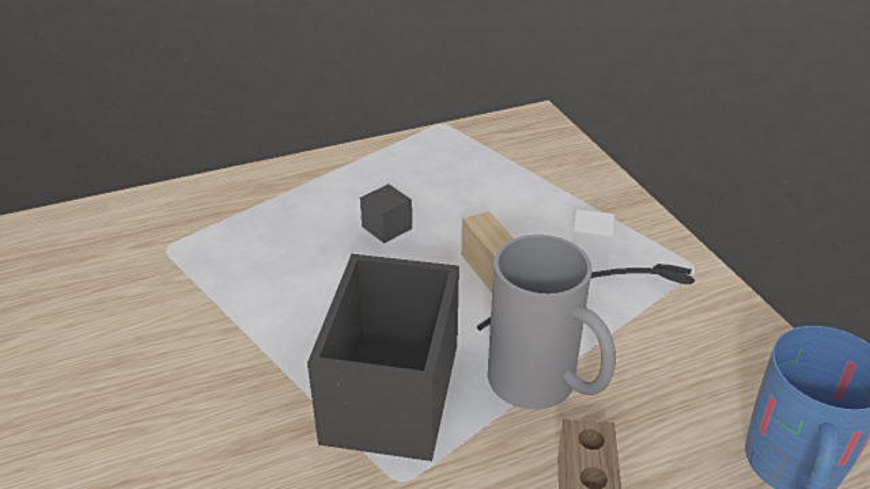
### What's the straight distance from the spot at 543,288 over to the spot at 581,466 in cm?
14.8

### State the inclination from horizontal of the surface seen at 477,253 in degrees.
90

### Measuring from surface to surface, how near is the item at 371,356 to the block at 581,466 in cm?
8.7

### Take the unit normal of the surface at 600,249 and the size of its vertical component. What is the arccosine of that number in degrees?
90

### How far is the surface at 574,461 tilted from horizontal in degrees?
0

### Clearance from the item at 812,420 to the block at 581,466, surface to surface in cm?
9.7

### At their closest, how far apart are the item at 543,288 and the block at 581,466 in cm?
2.8

